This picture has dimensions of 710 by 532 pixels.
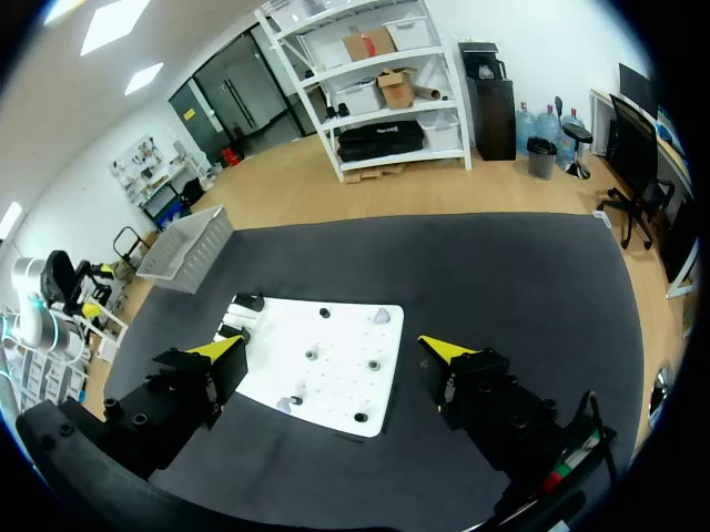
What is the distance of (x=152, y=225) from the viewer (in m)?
2.929

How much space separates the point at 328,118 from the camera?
1.719 metres

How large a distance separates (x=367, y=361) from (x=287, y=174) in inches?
108.35

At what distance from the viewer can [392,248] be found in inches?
13.85

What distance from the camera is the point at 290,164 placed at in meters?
2.892

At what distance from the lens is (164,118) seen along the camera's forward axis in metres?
2.887

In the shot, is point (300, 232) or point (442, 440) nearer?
point (442, 440)

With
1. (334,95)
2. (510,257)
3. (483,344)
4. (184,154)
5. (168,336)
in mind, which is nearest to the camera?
(483,344)

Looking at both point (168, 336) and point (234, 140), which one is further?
point (234, 140)

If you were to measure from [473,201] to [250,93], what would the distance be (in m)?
3.713

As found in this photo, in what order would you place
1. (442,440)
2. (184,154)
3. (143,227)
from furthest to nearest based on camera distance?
1. (184,154)
2. (143,227)
3. (442,440)

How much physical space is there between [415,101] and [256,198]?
6.444 feet

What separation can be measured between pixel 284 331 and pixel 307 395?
0.329 ft

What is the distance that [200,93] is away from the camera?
284.3 centimetres

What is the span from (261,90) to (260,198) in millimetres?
2134

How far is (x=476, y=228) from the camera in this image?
31.3 centimetres

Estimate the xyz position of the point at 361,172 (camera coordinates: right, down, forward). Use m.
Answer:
(0.191, -0.771, 1.993)

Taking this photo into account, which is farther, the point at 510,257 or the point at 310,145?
the point at 310,145

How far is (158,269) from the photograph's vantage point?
2.038ft

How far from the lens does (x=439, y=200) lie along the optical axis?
148.2cm

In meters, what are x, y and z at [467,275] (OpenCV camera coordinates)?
(0.166, 0.022, 0.274)

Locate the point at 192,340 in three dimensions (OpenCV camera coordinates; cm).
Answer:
(-29.0, 16.2, 37.7)

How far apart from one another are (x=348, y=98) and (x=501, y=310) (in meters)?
1.740
